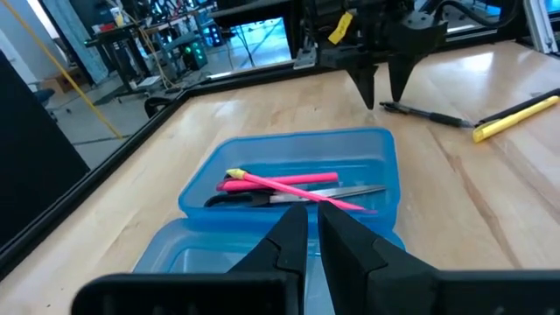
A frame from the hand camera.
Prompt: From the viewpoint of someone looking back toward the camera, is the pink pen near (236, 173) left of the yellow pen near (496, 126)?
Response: no

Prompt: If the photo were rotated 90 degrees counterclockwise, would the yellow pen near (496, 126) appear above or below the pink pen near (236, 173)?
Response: above

